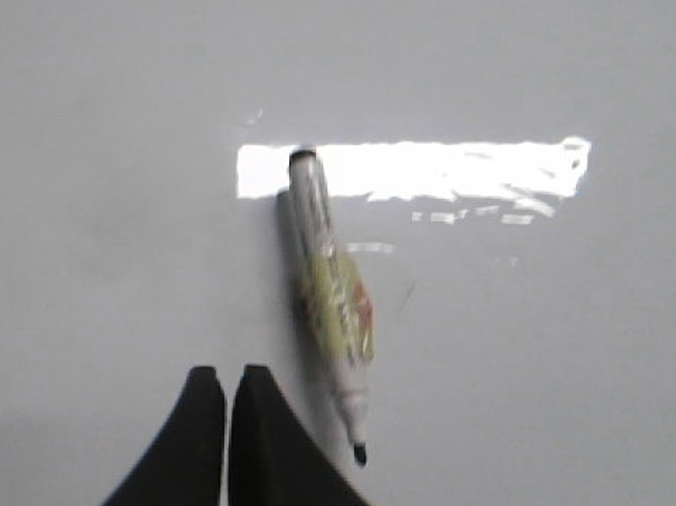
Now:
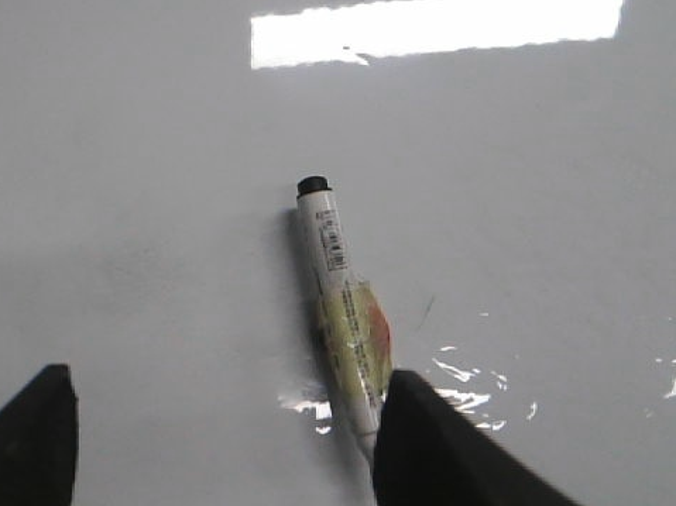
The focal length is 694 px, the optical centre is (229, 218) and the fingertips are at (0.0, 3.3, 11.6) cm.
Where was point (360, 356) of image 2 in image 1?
[342, 315]
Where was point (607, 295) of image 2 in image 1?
[580, 292]
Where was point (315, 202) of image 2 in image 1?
[304, 168]
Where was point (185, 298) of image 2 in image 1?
[171, 262]
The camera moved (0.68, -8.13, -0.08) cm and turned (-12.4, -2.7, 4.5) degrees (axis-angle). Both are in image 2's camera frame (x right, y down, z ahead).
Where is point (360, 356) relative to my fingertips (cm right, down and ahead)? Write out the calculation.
Match in image 1: (342, 315)
Lens distortion: small
With the camera's turn undone = (342, 315) rotated by (12.4, 2.7, -4.5) degrees = (377, 154)
Disparity in y = 154 - 356 = -202 px
Pixels from centre = 154 - 218 = -64 px
Depth = (focal length * move down - pixels from centre * move ahead) / disparity = (694 * (-8.13) - (-64) * (-0.08)) / (-202) = (-5642.22 - 5.12) / (-202) = -5647.34 / (-202) = 28.0 cm
Right of the camera = (x - centre x) * depth / focal length = (360 - 229) * 28.0 / 694 = 5.3 cm
Down from the camera = (y - centre y) * depth / focal length = (356 - 218) * 28.0 / 694 = 5.6 cm
From the fingertips = (right, down, depth) - fingertips = (5.3, 5.6, 28.0) - (0.0, 3.3, 11.6) = (5.3, 2.3, 16.4) cm
Between the fingers? no
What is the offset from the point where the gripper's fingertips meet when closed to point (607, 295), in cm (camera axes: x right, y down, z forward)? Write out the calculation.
Match in image 1: (580, 292)
Lens distortion: small
With the camera's turn undone = (580, 292) rotated by (12.4, 2.7, -4.5) degrees = (623, 111)
Disparity in y = 111 - 295 = -184 px
Pixels from centre = 111 - 218 = -107 px
Depth = (focal length * move down - pixels from centre * move ahead) / disparity = (694 * (-8.13) - (-107) * (-0.08)) / (-184) = (-5642.22 - 8.56) / (-184) = -5650.78 / (-184) = 30.7 cm
Right of the camera: about 16.5 cm
Down from the camera: about 3.4 cm
From the fingertips = (right, down, depth) - fingertips = (16.5, 3.4, 30.7) - (0.0, 3.3, 11.6) = (16.5, 0.1, 19.1) cm
Between the fingers? no
